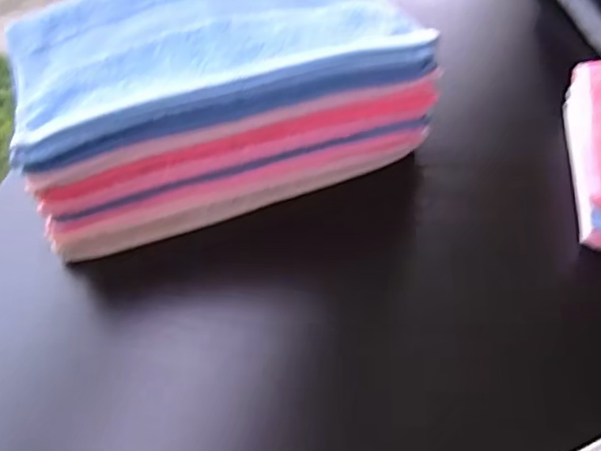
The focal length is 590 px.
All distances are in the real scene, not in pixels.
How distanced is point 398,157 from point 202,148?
0.19 metres

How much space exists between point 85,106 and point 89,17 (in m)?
0.12

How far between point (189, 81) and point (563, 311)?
577 mm

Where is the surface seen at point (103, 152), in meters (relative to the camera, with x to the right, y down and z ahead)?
(-0.150, -0.055, 0.435)

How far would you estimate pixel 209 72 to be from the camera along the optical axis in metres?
0.44

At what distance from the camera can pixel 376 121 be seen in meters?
0.50

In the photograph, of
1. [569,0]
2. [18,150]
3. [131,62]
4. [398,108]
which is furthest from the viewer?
[569,0]

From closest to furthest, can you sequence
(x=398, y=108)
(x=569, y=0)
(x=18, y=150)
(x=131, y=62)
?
(x=18, y=150) < (x=131, y=62) < (x=398, y=108) < (x=569, y=0)

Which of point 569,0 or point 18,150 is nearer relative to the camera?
point 18,150

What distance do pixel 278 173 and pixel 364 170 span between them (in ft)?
0.29

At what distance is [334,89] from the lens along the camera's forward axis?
46.7cm

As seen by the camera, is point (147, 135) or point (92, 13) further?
point (92, 13)

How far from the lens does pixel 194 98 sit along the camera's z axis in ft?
1.40

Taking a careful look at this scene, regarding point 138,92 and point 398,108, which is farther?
point 398,108

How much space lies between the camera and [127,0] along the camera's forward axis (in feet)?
1.62

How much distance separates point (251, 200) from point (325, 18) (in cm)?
17.0

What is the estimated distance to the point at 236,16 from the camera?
0.48m

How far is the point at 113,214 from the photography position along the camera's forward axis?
1.578 ft

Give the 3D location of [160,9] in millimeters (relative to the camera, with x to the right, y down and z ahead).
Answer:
(-119, -182, 484)

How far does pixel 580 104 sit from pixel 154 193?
0.40 meters

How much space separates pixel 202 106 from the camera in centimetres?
43.7

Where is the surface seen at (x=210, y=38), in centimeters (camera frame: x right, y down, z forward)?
(-7.3, -15.1, 46.6)

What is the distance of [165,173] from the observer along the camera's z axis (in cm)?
47.8
